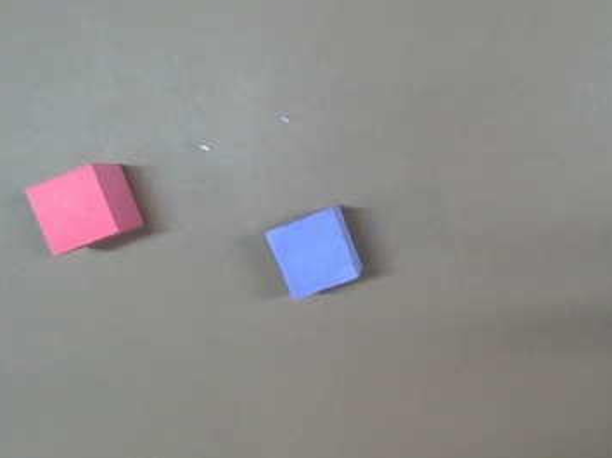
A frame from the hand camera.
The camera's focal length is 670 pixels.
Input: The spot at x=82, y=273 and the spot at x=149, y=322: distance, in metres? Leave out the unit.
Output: 0.075
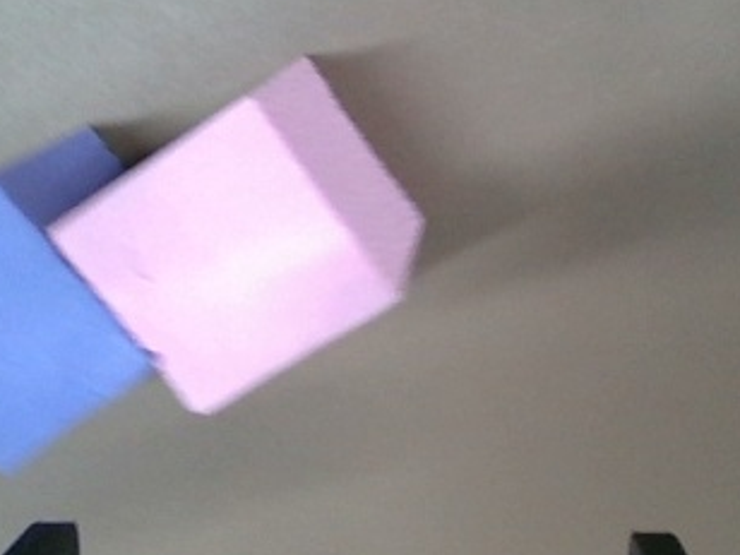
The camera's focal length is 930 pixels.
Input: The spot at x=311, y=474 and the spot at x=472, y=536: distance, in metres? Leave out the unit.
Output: 0.058
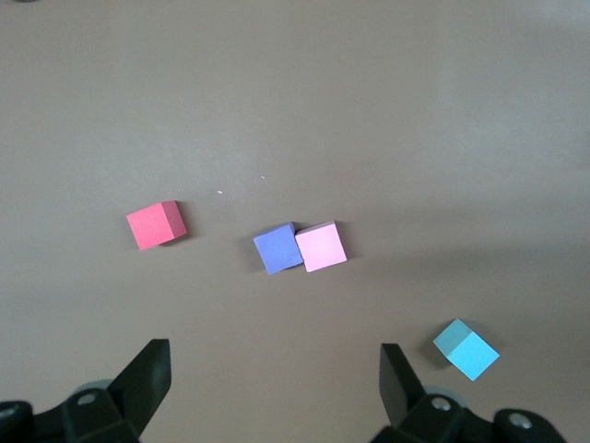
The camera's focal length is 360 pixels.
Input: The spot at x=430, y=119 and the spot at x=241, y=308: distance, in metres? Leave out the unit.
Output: 0.446
